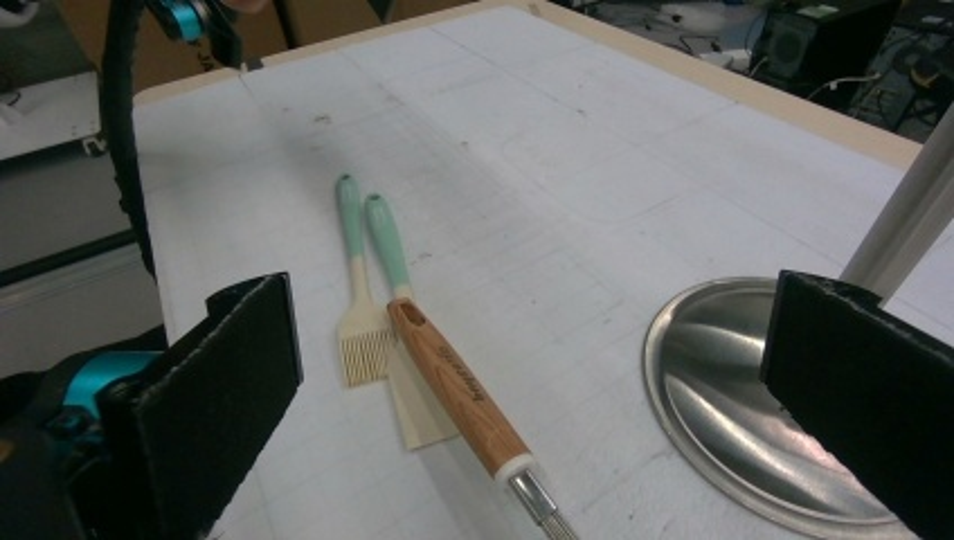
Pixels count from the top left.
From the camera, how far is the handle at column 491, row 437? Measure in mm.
207 mm
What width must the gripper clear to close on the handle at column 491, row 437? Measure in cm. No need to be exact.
2 cm
